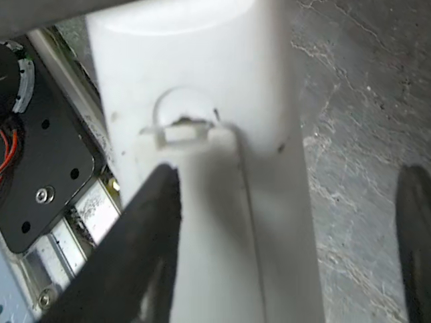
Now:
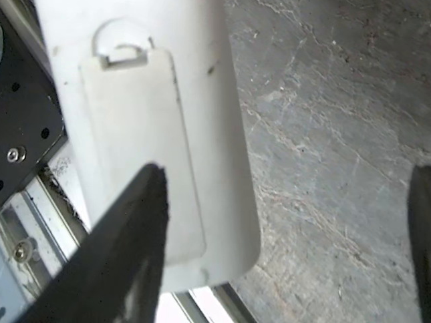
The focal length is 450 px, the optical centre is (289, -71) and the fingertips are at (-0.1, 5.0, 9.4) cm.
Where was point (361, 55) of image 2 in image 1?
[396, 102]
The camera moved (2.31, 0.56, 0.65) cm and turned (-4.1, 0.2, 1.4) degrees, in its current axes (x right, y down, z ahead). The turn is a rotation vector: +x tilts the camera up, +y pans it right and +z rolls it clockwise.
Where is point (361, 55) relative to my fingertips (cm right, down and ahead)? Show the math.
Match in image 1: (396, 102)
Lens distortion: small
Corrected for the turn = (396, 102) rotated by (4.1, -0.2, -1.4) degrees = (395, 63)
Shift in x = 395 − 361 = 34 px
Pixels from centre = 395 − 289 = 106 px
Depth = (focal length × move right − pixels from centre × move ahead) ÷ shift = (450 × 2.31 − 106 × 0.65) ÷ 34 = (1039.5 − 68.9) ÷ 34 = 970.6 ÷ 34 = 28.5 cm
Right of the camera ≈ 4.6 cm
Down from the camera ≈ 7.5 cm
From the fingertips = (right, down, depth) − fingertips = (4.6, 7.5, 28.5) − (-0.1, 5.0, 9.4) = (4.7, 2.5, 19.1) cm
Between the fingers? no
